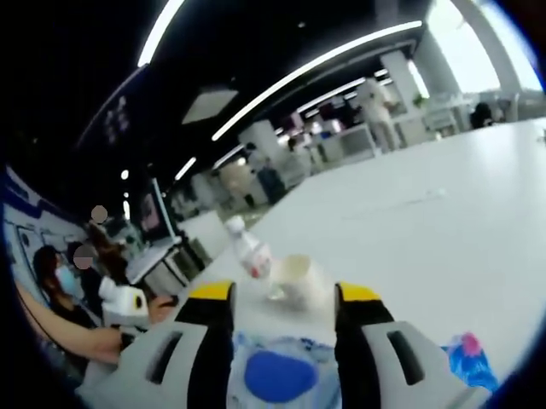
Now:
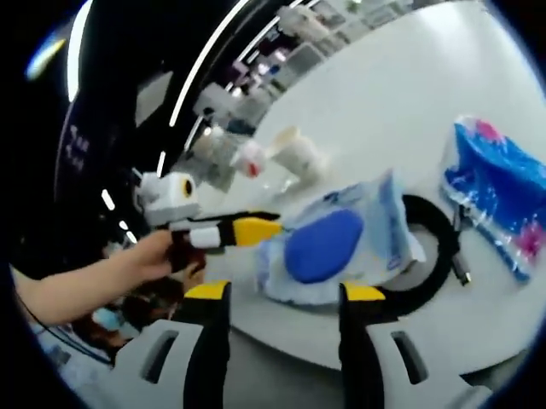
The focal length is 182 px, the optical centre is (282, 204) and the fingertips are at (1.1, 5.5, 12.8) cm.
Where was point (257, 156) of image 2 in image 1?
[263, 264]
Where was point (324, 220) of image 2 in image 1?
[291, 360]
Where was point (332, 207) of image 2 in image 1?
[303, 352]
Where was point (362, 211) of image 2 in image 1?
[321, 375]
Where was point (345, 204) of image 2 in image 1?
[314, 357]
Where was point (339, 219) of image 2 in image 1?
[301, 369]
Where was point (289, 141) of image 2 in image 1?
[297, 280]
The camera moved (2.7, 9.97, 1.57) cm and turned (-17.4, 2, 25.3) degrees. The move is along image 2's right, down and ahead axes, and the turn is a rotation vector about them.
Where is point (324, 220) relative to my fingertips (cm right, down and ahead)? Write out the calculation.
Match in image 1: (291, 360)
Lens distortion: too large to triangulate
Estimated depth ≈ 19.6 cm
Right of the camera = (x - centre x) × depth / focal length = (324 - 282) × 19.6 / 182 = 4.5 cm
Down from the camera = (y - centre y) × depth / focal length = (220 - 204) × 19.6 / 182 = 1.7 cm
From the fingertips = (right, down, depth) - fingertips = (4.5, 1.7, 19.6) - (1.1, 5.5, 12.8) = (3.4, -3.8, 6.8) cm
Would closing now pinch that exact spot? no
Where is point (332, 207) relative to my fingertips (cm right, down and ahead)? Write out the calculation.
Match in image 1: (303, 352)
Lens distortion: too large to triangulate
Estimated depth ≈ 20.6 cm
Right of the camera = (x - centre x) × depth / focal length = (332 - 282) × 20.6 / 182 = 5.7 cm
Down from the camera = (y - centre y) × depth / focal length = (207 - 204) × 20.6 / 182 = 0.3 cm
From the fingertips = (right, down, depth) - fingertips = (5.7, 0.3, 20.6) - (1.1, 5.5, 12.8) = (4.6, -5.2, 7.8) cm
Would closing now pinch that exact spot? no
